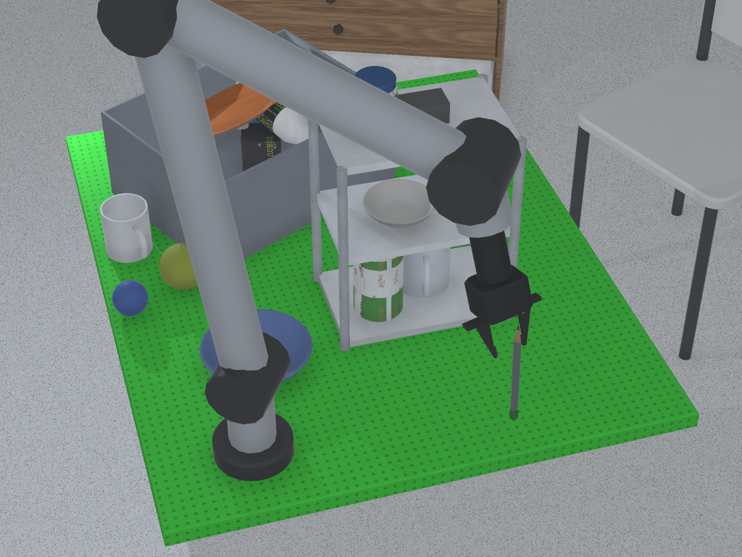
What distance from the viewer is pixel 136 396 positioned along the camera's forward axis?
88.38 inches

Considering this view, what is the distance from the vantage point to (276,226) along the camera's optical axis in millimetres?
2507

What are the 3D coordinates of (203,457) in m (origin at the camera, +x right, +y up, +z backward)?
(-0.239, -0.256, -2.150)

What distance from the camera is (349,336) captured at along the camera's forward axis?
2306 mm

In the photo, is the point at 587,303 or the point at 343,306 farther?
the point at 587,303

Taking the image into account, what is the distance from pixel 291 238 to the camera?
2.531m

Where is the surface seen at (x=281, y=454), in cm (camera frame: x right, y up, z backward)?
(-12.6, -24.7, -210.8)

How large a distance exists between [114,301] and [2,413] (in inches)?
41.31

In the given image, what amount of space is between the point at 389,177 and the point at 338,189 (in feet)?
1.777

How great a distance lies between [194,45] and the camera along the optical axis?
1.695m

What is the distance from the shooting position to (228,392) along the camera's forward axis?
2.018m

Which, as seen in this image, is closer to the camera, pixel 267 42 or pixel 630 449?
pixel 267 42

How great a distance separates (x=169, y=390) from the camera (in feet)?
7.395

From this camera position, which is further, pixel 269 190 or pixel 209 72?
pixel 209 72

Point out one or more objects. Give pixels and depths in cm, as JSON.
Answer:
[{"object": "bowl", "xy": [398, 203], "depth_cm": 230.7}, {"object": "mug", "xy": [126, 228], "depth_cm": 243.8}]

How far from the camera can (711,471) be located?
3.152 meters

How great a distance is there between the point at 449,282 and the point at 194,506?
0.594 m

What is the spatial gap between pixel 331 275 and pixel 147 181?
35.3 cm
